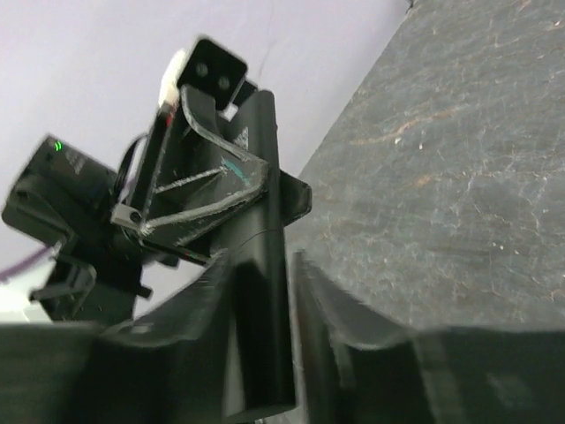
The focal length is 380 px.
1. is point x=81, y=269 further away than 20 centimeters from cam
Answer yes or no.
yes
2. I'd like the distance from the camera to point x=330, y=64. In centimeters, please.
73.7 centimeters
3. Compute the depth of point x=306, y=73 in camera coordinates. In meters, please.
0.723 meters
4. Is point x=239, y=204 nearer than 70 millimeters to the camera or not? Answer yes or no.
no
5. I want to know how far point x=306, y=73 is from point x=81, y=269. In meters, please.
0.569 meters
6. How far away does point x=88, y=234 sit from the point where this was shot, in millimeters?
279 millimeters
